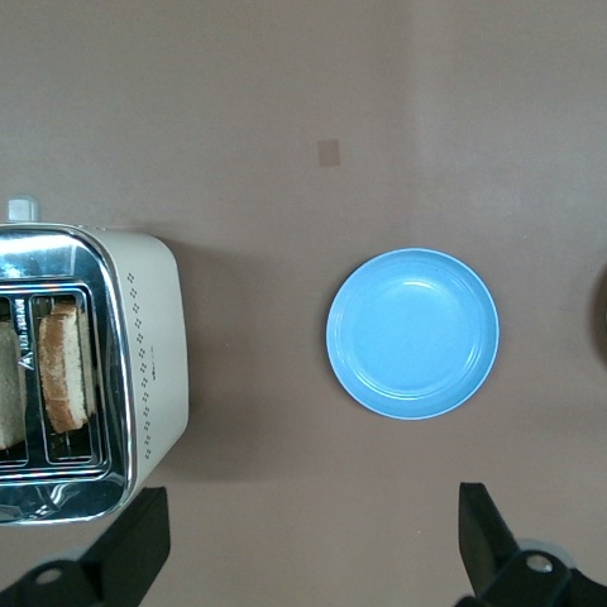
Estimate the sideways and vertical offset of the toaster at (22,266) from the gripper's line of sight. Approximately 24.5 cm left and 7.6 cm up.
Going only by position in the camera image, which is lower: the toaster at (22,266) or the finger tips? In the camera image, the finger tips appear lower than the toaster at (22,266).
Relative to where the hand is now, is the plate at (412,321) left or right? The answer is right.
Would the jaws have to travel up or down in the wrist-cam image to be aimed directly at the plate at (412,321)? The gripper should go up.
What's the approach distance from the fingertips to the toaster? It's 22.3 cm.
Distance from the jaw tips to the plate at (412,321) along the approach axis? Roughly 41.3 cm.
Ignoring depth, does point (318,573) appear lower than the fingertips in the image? Yes.
